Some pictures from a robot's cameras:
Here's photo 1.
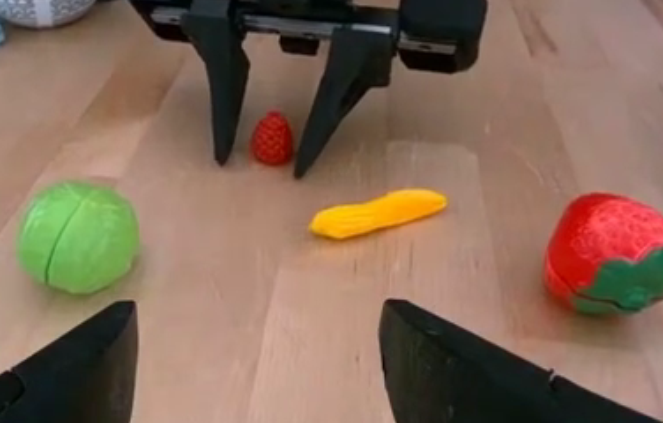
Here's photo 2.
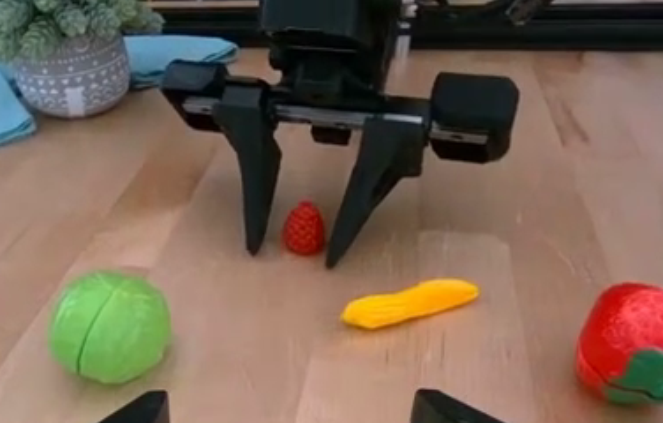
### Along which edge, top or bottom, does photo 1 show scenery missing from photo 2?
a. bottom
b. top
a. bottom

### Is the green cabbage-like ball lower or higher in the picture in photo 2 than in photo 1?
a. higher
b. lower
b. lower

